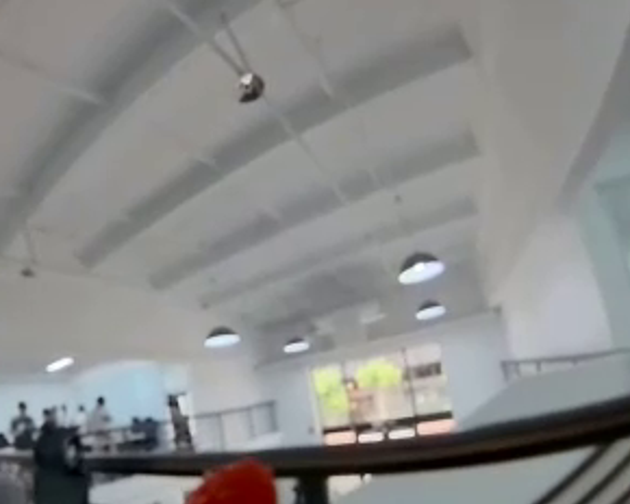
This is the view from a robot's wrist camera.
please estimate depth for the point at [122, 144] Answer: 3.20 metres
please estimate depth for the point at [85, 133] Answer: 2.65 metres
please estimate depth for the point at [72, 166] Answer: 2.71 metres
please estimate depth for the point at [111, 166] Answer: 3.37 metres
please estimate depth for the point at [394, 181] Answer: 4.84 metres
please estimate depth for the point at [231, 177] Answer: 4.03 metres
Work out how far the point at [470, 168] is from the point at [231, 177]. Answer: 3.32 metres
What is the distance between the camera and the point at [470, 168]? Answer: 4.94 metres
